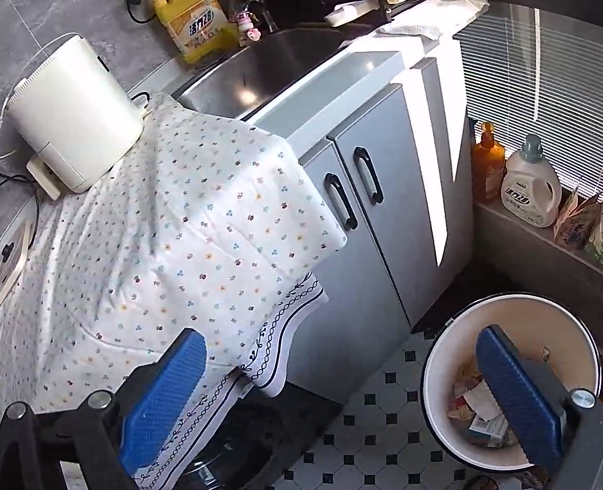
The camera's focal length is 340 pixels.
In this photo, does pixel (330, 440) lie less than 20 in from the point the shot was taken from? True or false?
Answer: false
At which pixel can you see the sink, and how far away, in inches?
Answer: (262, 66), 28.2 in
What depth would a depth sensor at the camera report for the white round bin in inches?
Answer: That's 14.1 in.
